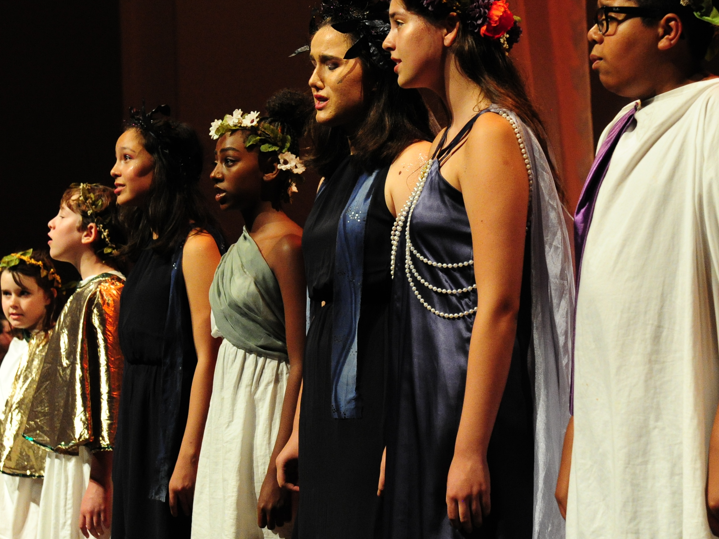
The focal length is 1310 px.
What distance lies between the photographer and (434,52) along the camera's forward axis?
2339 millimetres

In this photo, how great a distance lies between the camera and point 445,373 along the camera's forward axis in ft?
7.19

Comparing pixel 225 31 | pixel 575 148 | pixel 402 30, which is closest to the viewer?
pixel 402 30

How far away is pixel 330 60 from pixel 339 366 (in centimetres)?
65

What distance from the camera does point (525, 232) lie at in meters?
2.15

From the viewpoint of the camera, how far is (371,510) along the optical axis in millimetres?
2467

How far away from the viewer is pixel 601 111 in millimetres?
6712

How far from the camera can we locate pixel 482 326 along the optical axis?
82.6 inches

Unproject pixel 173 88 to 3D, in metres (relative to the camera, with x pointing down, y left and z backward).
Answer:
(-1.06, 1.09, -7.65)

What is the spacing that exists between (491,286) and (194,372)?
135cm

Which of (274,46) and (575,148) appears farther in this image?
(274,46)

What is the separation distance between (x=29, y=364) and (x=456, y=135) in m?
2.06

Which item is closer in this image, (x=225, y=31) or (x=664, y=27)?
(x=664, y=27)

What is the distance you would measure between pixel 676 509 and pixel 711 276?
1.13 ft

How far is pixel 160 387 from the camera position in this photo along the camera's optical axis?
10.8ft

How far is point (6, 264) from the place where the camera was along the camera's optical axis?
4.01m

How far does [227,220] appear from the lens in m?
7.68

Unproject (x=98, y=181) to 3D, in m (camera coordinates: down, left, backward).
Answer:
(-0.49, 1.45, -7.28)

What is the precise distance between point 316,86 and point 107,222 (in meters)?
1.26

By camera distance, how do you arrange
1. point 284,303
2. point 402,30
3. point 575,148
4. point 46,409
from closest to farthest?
1. point 402,30
2. point 284,303
3. point 46,409
4. point 575,148

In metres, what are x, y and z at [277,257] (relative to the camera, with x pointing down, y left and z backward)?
(-0.03, 0.19, -3.04)

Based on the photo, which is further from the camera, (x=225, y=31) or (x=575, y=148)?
(x=225, y=31)

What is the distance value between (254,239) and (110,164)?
4389 mm
